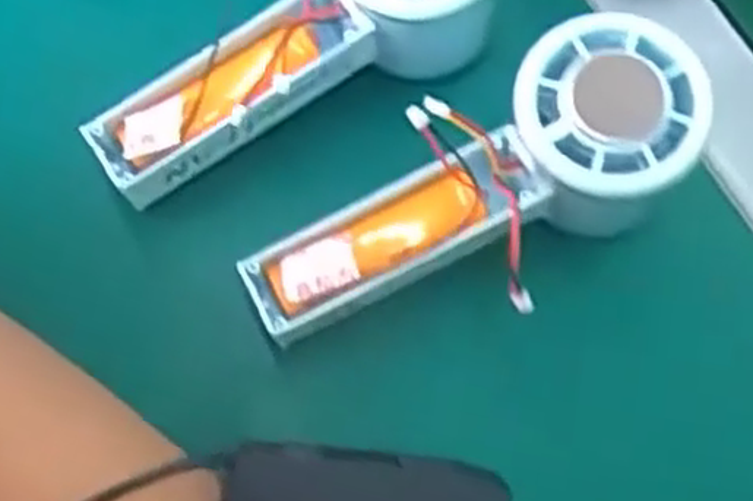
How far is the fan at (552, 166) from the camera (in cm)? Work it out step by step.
Endpoints: (282, 348), (687, 46)
True size ≈ 16.3 cm
Apparent size = √((687 − 282)² + (348 − 46)²) = 505 px
Focal length ≈ 1060 px
Depth = focal length × true size / apparent size = 1060 × 16.3 / 505 = 34.2 cm
